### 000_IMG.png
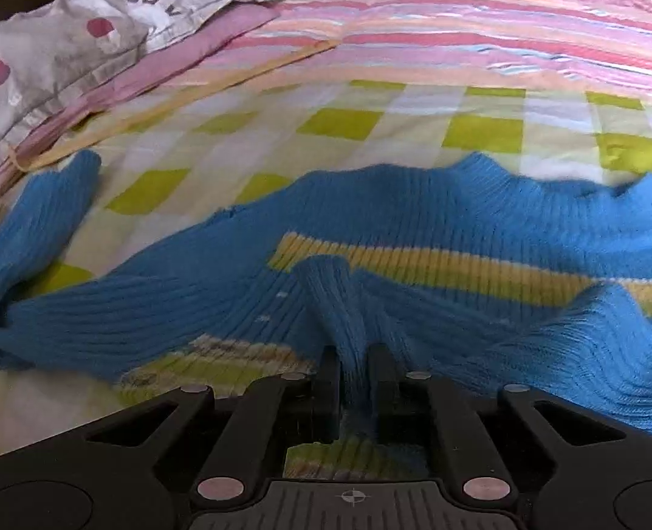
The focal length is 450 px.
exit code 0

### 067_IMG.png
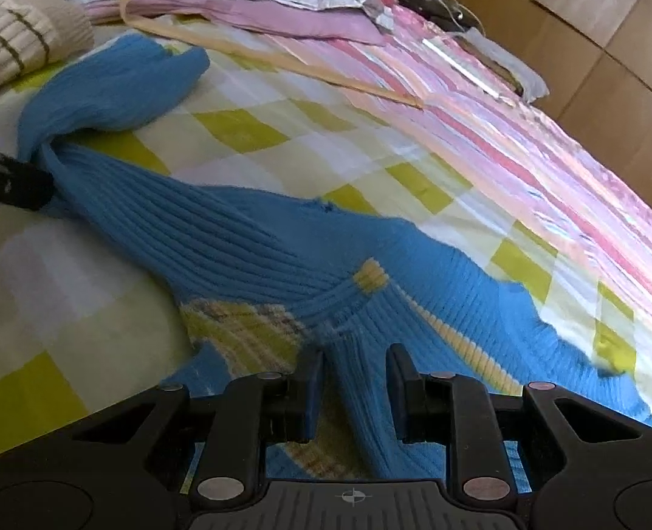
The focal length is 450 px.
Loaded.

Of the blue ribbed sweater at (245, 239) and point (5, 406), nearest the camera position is point (5, 406).
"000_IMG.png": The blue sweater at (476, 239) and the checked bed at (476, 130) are 0.13 meters apart.
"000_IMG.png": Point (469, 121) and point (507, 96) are 0.07 meters apart.
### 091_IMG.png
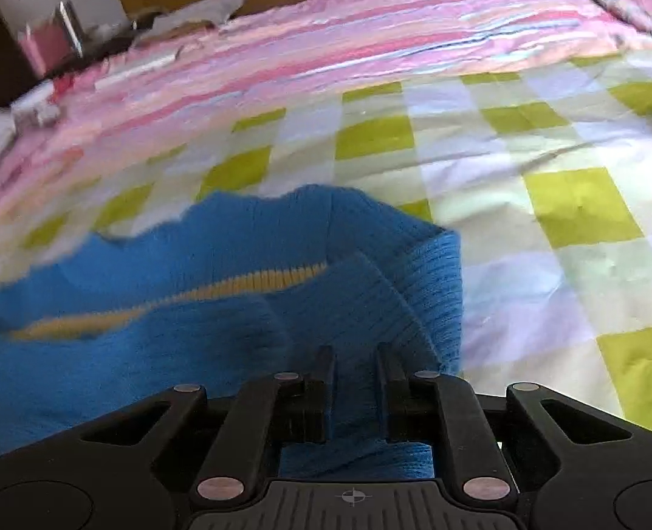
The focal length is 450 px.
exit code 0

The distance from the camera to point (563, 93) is 0.31 meters.
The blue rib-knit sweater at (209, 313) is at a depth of 0.20 meters.
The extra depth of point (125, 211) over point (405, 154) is 0.07 meters.
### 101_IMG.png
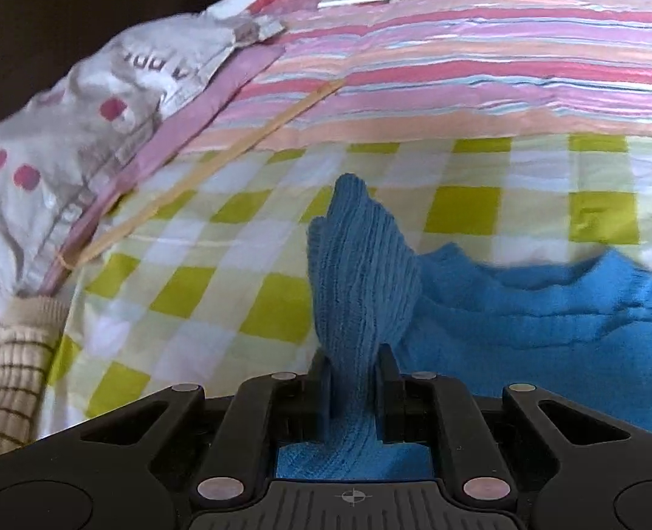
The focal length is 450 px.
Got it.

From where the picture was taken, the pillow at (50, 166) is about 0.48 meters away.
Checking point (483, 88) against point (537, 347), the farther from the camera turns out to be point (483, 88).
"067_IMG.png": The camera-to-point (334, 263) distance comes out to 0.23 meters.
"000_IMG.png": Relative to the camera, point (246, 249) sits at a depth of 0.23 meters.
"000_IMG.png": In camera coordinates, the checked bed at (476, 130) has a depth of 0.31 meters.
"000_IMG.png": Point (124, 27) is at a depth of 0.51 meters.
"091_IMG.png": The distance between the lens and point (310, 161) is 0.31 meters.
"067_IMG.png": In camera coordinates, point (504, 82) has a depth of 1.08 meters.
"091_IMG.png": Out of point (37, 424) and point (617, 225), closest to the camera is point (37, 424).
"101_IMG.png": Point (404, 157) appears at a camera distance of 0.42 meters.
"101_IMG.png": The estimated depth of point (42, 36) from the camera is 0.75 meters.
